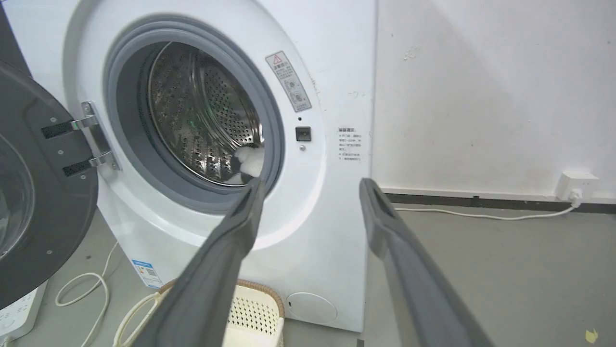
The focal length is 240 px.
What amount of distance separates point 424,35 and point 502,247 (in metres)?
0.639

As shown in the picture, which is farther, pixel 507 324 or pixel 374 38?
pixel 507 324

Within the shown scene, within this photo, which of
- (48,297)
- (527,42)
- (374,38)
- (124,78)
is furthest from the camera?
(48,297)

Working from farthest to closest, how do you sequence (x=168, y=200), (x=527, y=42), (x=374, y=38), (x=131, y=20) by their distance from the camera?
(x=527, y=42) > (x=168, y=200) > (x=131, y=20) > (x=374, y=38)

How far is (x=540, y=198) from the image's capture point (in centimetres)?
75.1

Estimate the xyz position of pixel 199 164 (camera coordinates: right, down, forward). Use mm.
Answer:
(-274, -66, 590)

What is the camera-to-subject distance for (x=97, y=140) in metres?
0.453

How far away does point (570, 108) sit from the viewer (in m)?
0.638

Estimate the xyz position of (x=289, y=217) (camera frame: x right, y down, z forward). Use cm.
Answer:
(-3.5, 4.7, 42.1)

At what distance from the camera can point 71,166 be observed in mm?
426

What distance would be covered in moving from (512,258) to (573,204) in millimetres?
396

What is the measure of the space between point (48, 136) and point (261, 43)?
0.415m

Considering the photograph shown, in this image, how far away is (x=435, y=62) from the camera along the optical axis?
655mm

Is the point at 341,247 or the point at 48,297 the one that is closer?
the point at 341,247

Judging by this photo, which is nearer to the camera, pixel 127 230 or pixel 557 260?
pixel 127 230

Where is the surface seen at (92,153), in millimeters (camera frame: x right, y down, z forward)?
(-429, -74, 456)

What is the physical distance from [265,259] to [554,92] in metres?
0.884

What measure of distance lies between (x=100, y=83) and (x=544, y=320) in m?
1.034

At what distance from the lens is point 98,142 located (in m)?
0.454

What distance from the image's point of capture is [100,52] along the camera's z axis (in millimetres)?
377

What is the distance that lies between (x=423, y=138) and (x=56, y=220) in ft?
3.043

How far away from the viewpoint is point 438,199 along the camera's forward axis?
0.813 m

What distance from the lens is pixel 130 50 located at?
1.176ft
